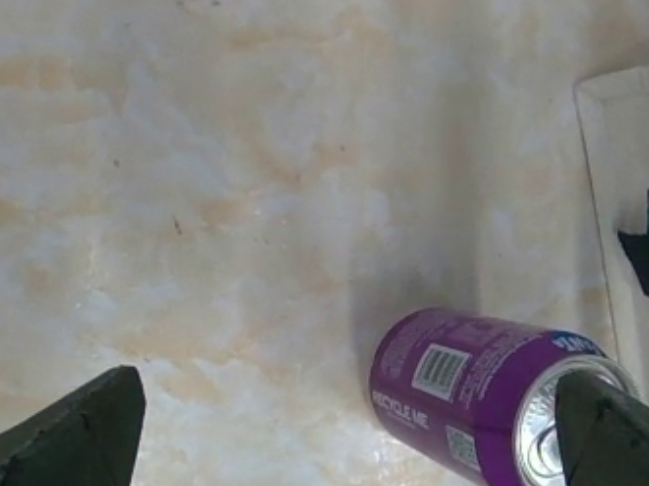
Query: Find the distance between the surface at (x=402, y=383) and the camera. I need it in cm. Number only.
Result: 31.0
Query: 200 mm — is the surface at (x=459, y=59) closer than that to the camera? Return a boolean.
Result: false
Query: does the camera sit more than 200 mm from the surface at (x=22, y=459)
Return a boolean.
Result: false
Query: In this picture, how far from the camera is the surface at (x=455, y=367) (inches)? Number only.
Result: 11.1
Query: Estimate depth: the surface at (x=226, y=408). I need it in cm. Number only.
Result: 32.5
